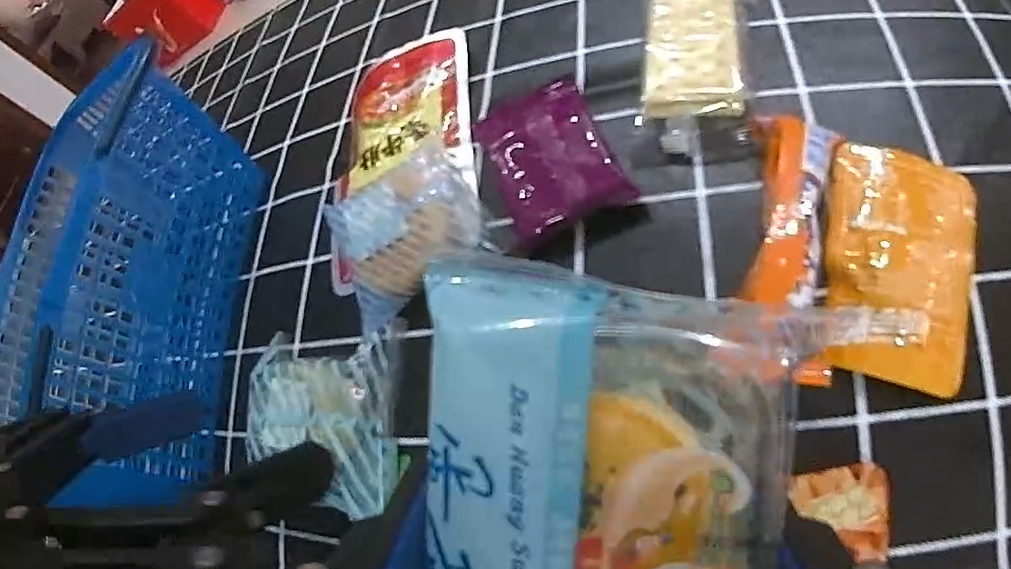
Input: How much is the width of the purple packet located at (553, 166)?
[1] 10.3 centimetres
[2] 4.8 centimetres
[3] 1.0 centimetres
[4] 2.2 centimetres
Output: [2]
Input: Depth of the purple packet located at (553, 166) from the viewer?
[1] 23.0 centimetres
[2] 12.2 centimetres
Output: [1]
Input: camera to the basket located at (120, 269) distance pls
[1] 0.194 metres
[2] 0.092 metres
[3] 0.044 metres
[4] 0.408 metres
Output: [1]
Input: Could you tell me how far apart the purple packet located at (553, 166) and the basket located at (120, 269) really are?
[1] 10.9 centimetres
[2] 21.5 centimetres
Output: [2]
